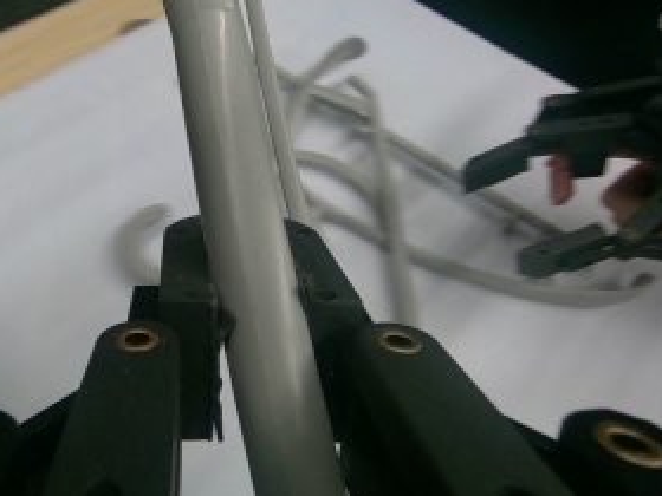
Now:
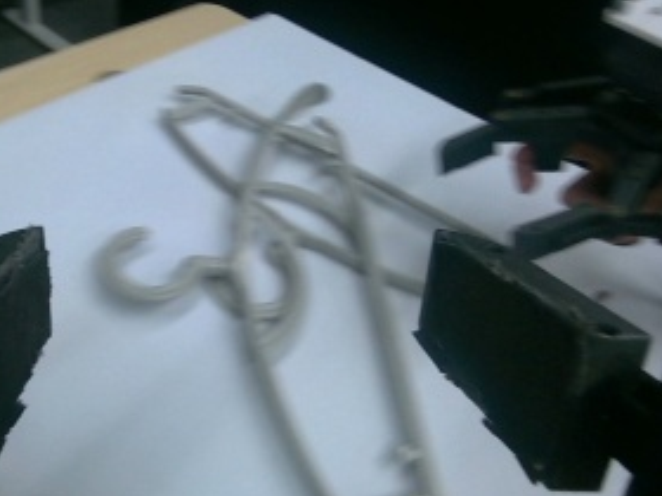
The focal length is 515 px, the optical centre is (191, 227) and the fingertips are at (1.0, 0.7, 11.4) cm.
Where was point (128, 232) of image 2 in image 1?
[149, 210]
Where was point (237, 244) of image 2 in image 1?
[258, 222]
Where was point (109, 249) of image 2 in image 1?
[130, 227]
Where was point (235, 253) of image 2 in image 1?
[255, 232]
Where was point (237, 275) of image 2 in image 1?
[255, 255]
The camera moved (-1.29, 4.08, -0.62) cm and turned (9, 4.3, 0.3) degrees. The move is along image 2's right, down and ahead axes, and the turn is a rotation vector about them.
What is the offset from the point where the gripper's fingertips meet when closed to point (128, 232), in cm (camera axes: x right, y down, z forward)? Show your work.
In image 1: (149, 210)
Lens distortion: small
With the camera's turn undone = (149, 210) rotated by (-9, -4.3, -0.3) degrees = (109, 292)
Disparity in y = 292 − 232 = 60 px
Pixels from centre = 292 − 227 = 65 px
Depth = (focal length × move down − pixels from centre × move ahead) / disparity = (515 × 4.08 − 65 × (-0.62)) / 60 = (2101.2 − (-40.3)) / 60 = 2141.5 / 60 = 35.7 cm
Right of the camera = (x − centre x) × depth / focal length = (128 − 191) × 35.7 / 515 = -4.4 cm
Down from the camera = (y − centre y) × depth / focal length = (232 − 227) × 35.7 / 515 = 0.3 cm
From the fingertips = (right, down, depth) − fingertips = (-4.4, 0.3, 35.7) − (1.0, 0.7, 11.4) = (-5.4, -0.4, 24.3) cm
If I closed now, would that point be between the fingertips? no
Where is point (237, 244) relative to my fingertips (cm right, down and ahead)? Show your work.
In image 1: (258, 222)
Lens distortion: small
With the camera's turn undone = (258, 222) rotated by (-9, -4.3, -0.3) degrees = (220, 303)
Disparity in y = 303 − 244 = 59 px
Pixels from centre = 303 − 227 = 76 px
Depth = (focal length × move down − pixels from centre × move ahead) / disparity = (515 × 4.08 − 76 × (-0.62)) / 59 = (2101.2 − (-47.12)) / 59 = 2148.32 / 59 = 36.4 cm
Right of the camera = (x − centre x) × depth / focal length = (237 − 191) × 36.4 / 515 = 3.3 cm
Down from the camera = (y − centre y) × depth / focal length = (244 − 227) × 36.4 / 515 = 1.2 cm
From the fingertips = (right, down, depth) − fingertips = (3.3, 1.2, 36.4) − (1.0, 0.7, 11.4) = (2.3, 0.5, 25.0) cm
If I closed now, would that point be between the fingertips? no
